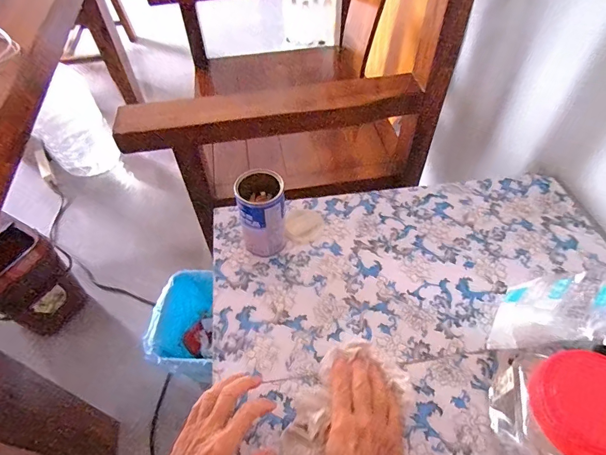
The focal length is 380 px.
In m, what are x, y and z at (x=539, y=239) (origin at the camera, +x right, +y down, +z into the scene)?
(0.369, 0.019, 0.595)

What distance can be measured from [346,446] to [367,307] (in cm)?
18.9

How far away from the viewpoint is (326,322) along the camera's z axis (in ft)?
1.686

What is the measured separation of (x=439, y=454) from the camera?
1.366 feet

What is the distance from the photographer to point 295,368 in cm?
47.7

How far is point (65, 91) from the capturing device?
53.45 inches

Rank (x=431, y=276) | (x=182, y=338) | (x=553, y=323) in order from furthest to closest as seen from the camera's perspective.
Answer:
(x=182, y=338), (x=431, y=276), (x=553, y=323)

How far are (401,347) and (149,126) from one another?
53.6 centimetres

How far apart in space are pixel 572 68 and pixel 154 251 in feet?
3.879

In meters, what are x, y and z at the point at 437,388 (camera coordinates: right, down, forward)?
(0.162, 0.193, 0.459)

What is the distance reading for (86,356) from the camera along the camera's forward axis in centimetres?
104.9

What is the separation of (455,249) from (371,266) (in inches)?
5.32

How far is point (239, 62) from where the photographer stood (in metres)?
1.224

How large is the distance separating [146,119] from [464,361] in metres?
0.616

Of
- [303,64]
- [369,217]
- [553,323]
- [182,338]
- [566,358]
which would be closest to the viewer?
[566,358]

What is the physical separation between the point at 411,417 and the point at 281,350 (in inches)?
6.80

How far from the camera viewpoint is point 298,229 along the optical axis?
61.0 cm

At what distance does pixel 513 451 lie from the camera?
1.269 feet

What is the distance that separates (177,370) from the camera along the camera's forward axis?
81.8 centimetres

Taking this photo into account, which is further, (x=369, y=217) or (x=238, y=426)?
(x=369, y=217)

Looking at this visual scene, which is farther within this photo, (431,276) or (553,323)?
(431,276)

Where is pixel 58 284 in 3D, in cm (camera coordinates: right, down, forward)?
(-65.2, 15.1, 102.0)

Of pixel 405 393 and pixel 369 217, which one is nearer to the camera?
pixel 405 393
